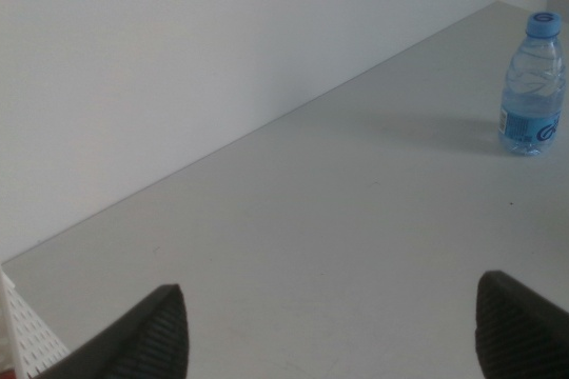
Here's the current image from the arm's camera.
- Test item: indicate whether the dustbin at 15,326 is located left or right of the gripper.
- left
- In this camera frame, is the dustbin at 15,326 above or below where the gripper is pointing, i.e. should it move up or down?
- down
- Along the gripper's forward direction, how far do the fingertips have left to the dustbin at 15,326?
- 19.7 centimetres
